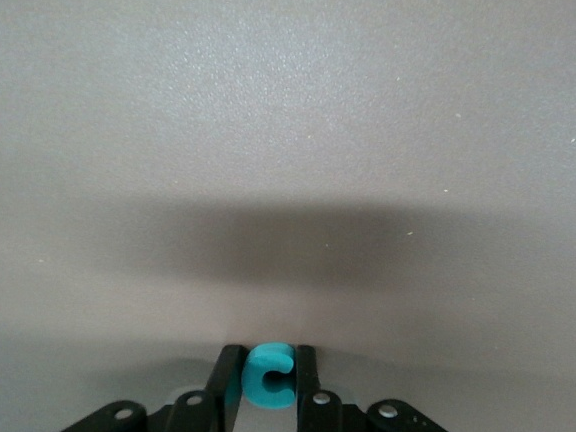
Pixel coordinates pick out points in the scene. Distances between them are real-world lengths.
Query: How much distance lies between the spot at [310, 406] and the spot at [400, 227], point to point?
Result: The spot at [310, 406] and the spot at [400, 227] are 7.3 cm apart.
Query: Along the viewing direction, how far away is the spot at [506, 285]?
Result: The camera is separated from the spot at [506, 285] by 15.2 cm.
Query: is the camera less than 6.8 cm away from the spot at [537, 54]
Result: no
